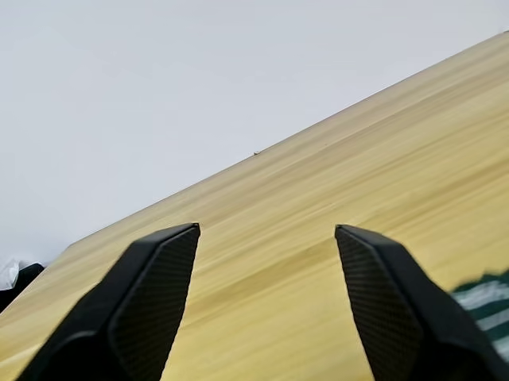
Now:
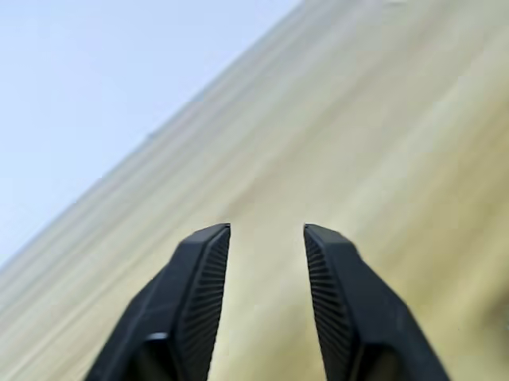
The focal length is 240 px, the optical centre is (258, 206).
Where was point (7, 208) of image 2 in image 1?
[128, 185]
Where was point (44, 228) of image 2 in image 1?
[146, 209]
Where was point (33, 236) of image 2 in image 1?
[136, 212]
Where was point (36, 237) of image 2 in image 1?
[139, 214]
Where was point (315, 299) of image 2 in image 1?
on the gripper
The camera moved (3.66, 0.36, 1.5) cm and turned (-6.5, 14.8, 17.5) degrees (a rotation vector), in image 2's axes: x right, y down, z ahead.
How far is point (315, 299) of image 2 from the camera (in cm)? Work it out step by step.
In image 1: it moves with the camera, so can't triangulate
Depth by eye ≈ 8.1 cm
